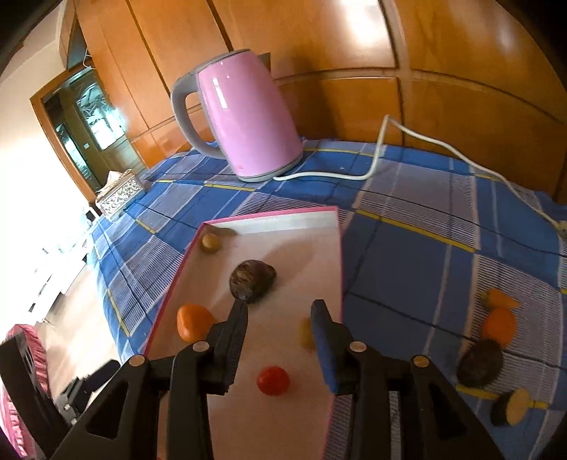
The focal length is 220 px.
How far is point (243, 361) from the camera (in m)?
0.18
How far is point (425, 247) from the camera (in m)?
0.21
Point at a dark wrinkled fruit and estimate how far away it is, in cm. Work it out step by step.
Pixel: (251, 280)
Endpoints: (232, 272), (268, 289)
Size in pixels = √((268 − 232)² + (289 − 272)²) = 40 px
True size ≈ 4.0 cm
Depth = focal length × true size / size in pixels = 220 × 4.0 / 40 = 22.0 cm
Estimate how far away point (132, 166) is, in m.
3.44
